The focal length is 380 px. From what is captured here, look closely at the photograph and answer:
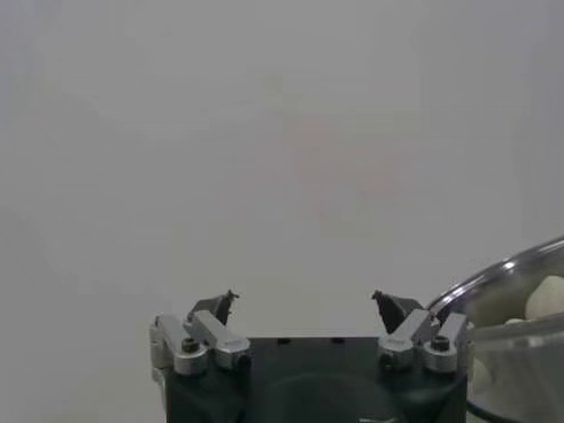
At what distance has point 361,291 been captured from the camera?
2.087 feet

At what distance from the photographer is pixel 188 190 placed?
0.638 meters

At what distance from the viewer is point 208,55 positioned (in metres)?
0.669

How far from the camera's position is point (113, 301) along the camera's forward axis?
609 millimetres

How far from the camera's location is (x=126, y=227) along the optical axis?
2.038 feet

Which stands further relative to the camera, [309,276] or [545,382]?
[309,276]

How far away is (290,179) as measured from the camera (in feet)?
2.154

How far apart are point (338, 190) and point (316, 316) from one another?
218 millimetres

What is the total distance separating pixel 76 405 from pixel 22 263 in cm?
24.0

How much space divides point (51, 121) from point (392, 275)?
24.65 inches

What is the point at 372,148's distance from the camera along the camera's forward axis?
675 millimetres

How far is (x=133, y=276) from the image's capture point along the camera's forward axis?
2.020 ft

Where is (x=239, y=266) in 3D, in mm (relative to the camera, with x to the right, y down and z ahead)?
(-71, 91, 632)

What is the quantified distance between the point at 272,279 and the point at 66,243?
1.118ft

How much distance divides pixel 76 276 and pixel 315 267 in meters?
0.389

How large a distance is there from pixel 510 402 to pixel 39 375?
64.6 centimetres

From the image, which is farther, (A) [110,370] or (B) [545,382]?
(A) [110,370]

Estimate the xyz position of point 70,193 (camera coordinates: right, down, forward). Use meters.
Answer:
(-0.345, -0.029, 0.616)

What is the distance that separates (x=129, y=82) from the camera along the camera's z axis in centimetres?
64.5

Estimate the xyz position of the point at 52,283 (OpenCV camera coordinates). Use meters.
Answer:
(-0.368, 0.115, 0.602)
